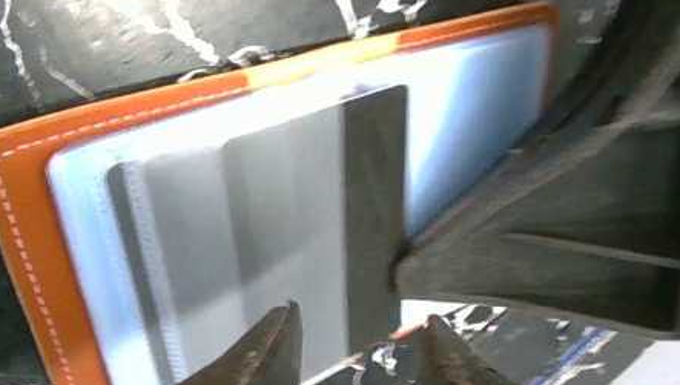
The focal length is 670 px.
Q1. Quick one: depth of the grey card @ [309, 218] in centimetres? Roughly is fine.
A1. 17 centimeters

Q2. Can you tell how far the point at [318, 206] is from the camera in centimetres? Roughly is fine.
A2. 17 centimeters

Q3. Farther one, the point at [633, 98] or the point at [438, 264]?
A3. the point at [438, 264]

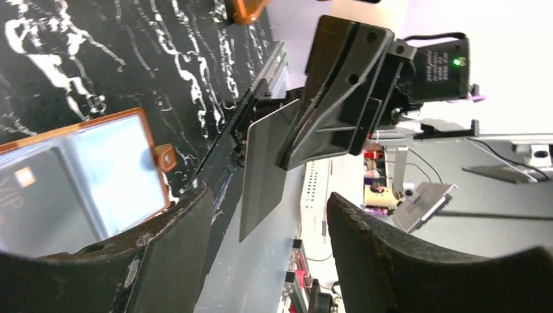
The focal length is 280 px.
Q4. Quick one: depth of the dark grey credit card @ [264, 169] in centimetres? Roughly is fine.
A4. 17 centimeters

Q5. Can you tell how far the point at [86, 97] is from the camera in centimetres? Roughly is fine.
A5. 23 centimeters

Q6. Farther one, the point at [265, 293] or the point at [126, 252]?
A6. the point at [265, 293]

